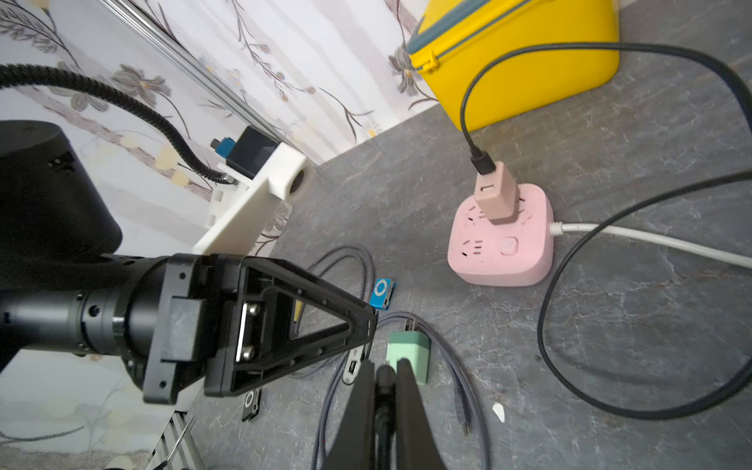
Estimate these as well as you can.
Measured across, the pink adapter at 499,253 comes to 0.10 m.
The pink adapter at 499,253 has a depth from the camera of 0.25 m.
